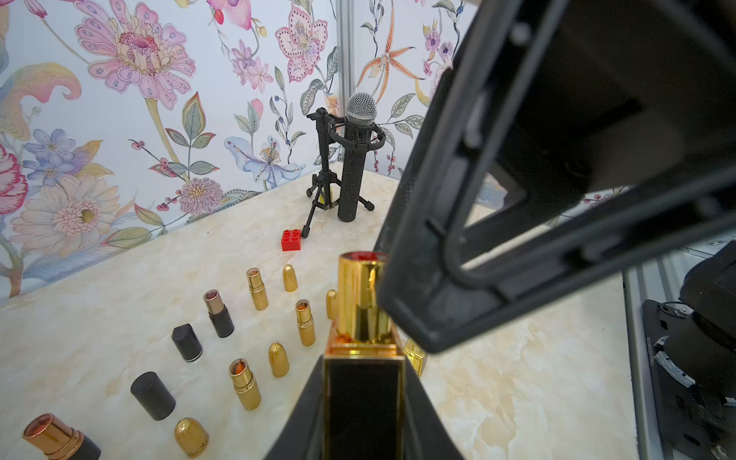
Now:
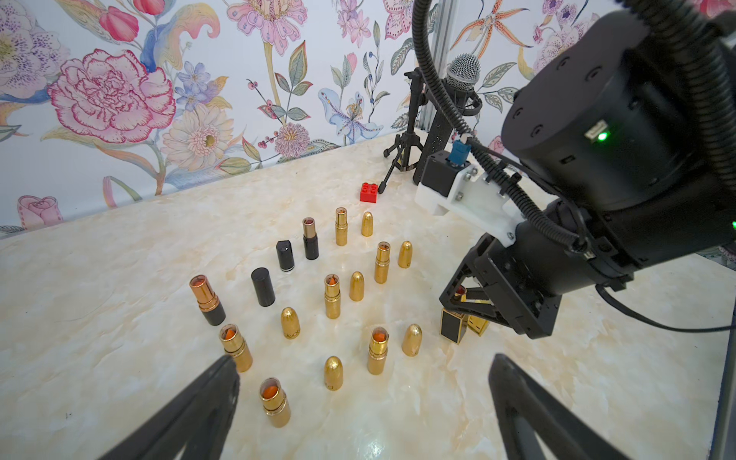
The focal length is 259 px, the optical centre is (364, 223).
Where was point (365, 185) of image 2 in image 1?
[285, 233]
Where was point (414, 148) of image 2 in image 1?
[333, 185]
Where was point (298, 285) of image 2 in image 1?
[207, 375]
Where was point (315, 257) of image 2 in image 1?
[229, 332]
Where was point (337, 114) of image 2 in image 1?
[251, 161]
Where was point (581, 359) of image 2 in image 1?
[516, 374]
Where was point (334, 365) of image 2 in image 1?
out of view
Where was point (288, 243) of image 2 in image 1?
[187, 327]
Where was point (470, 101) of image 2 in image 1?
[375, 135]
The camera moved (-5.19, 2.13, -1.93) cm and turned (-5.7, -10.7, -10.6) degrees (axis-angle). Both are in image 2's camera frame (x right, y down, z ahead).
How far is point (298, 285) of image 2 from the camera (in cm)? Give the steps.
Match in image 1: (207, 375)
Lens distortion: small, but non-square pixels can throw off triangulation
Estimated depth ≈ 35.5 cm
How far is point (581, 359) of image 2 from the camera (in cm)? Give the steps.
Match in image 1: (516, 374)
Lens distortion: small, but non-square pixels can throw off triangulation
Estimated depth ≈ 29.5 cm
